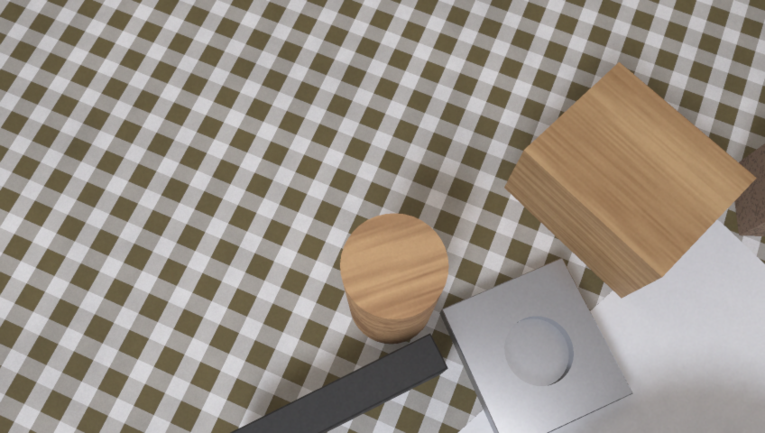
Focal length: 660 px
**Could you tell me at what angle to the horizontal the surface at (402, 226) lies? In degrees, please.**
0

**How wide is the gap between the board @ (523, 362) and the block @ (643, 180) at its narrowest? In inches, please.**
0.5

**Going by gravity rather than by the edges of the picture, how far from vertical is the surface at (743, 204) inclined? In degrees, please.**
0

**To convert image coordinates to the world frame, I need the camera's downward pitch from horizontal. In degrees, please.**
73

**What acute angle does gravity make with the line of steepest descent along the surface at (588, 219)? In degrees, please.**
0

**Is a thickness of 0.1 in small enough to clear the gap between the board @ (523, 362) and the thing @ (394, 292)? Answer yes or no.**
Yes.

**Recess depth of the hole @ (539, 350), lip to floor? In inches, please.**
0.4

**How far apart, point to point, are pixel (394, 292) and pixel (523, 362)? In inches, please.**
4.4

